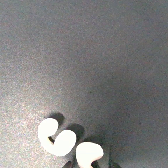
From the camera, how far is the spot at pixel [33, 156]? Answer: 4 in
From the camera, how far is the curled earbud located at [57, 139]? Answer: 4 in
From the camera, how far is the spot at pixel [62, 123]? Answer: 4 in
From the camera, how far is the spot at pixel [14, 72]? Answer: 4 in
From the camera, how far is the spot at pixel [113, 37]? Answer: 4 in
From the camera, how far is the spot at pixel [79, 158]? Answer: 4 in
